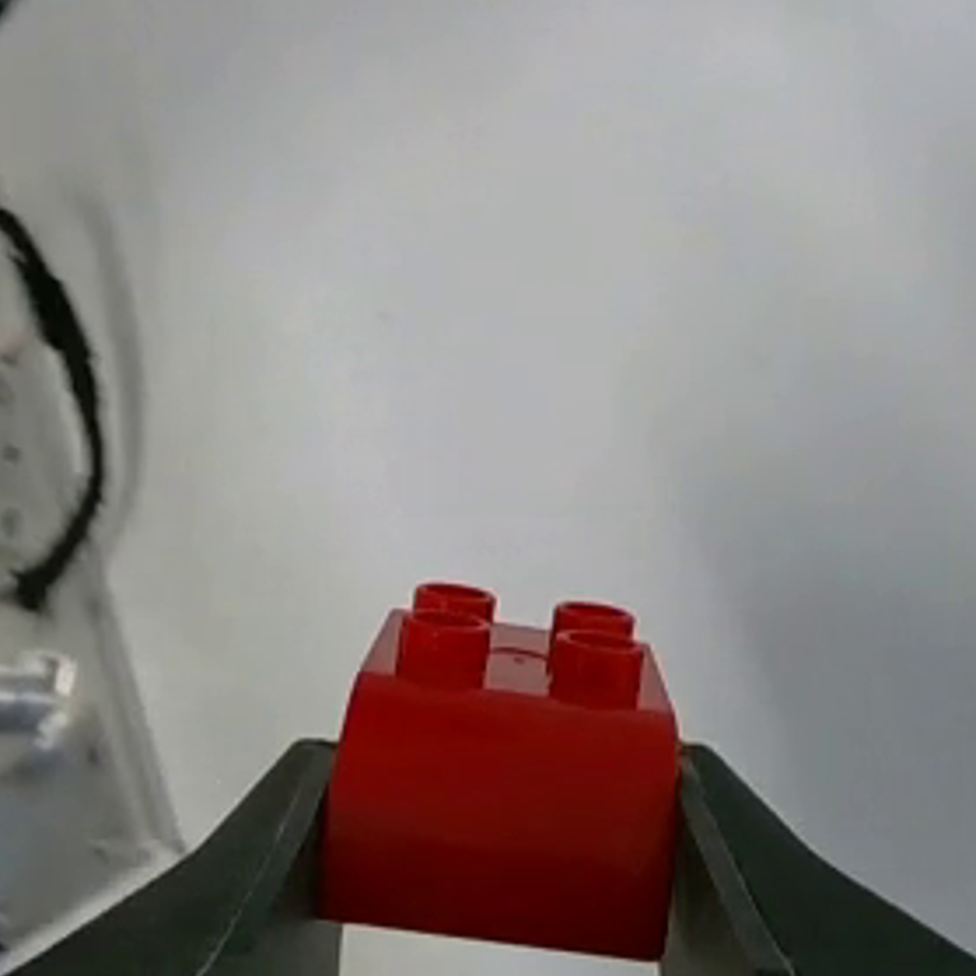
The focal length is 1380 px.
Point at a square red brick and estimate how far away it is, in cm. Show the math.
Position in the image: (501, 834)
Opposite edges: (339, 745), (675, 790)
Span in the image = √((675 - 339)² + (790 - 745)²) = 339 px
Real span ≈ 3.2 cm
Distance from the camera = focal length × real span / span in the image = 1380 × 3.2 / 339 = 13.0 cm
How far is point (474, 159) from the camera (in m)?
0.40
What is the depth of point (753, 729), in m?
0.33
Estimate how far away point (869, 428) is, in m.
0.33
